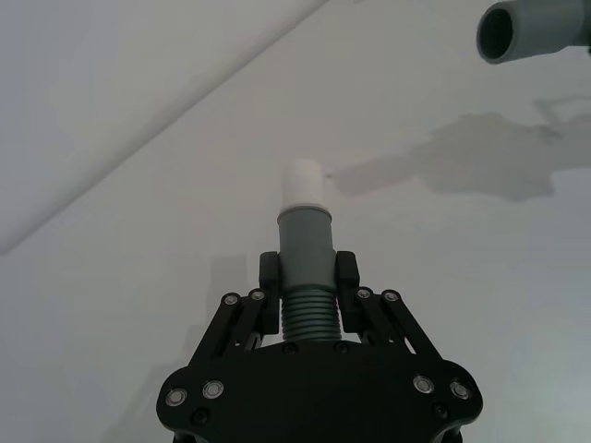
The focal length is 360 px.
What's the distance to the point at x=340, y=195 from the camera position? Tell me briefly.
Roughly 24 cm from the viewpoint.
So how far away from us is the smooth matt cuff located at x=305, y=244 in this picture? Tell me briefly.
Depth: 15 cm.
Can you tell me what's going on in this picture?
A gripper is holding a grey tubular piece with a ribbed lower section and a white tip, in front of a plain pale surface, while the open end of another grey tube pokes in at the top right.
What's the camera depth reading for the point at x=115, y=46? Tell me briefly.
Roughly 24 cm.
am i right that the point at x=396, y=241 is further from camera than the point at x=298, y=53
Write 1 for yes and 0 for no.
0
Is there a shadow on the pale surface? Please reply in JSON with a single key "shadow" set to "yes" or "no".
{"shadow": "yes"}
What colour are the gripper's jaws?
Black
